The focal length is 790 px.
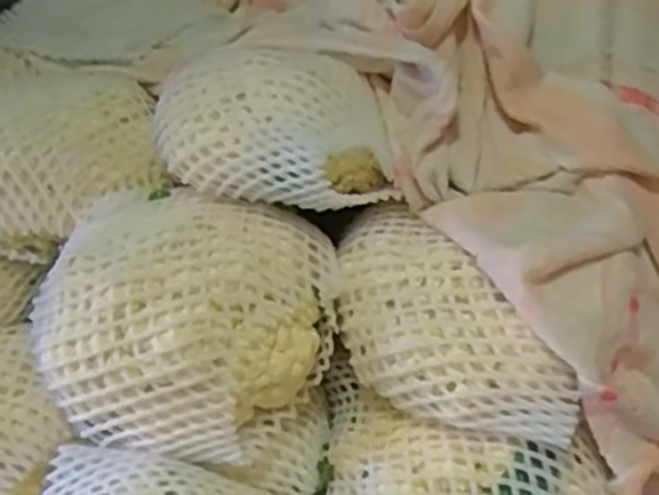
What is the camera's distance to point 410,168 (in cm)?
55.9

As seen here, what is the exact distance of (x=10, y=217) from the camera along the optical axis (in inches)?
24.77

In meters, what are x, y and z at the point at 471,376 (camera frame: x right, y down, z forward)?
(0.089, 0.081, 0.494)

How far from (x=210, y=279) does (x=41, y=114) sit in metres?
0.241

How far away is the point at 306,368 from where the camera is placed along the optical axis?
1.779 feet

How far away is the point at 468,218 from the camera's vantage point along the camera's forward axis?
53.0 centimetres

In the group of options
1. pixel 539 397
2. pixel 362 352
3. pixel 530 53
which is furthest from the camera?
pixel 530 53

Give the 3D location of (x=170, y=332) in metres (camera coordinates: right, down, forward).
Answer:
(-0.099, 0.053, 0.495)

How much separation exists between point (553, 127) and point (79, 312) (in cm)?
36.1

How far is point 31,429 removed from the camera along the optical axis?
590 mm

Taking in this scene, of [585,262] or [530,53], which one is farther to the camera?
[530,53]

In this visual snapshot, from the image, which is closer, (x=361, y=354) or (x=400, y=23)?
(x=361, y=354)

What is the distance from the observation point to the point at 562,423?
48.1cm

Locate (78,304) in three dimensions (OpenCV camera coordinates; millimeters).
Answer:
(-166, 38, 524)

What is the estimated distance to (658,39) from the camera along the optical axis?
2.146ft

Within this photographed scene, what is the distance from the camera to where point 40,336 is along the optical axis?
54.5 cm

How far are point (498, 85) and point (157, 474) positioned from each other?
365 mm

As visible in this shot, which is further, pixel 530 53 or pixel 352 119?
pixel 530 53

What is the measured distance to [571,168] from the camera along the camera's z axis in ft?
1.884

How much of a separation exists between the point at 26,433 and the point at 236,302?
0.678ft

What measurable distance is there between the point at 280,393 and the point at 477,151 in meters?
0.224

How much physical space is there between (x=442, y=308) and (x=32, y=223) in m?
0.335

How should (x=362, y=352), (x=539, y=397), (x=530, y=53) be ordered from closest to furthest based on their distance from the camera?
1. (x=539, y=397)
2. (x=362, y=352)
3. (x=530, y=53)
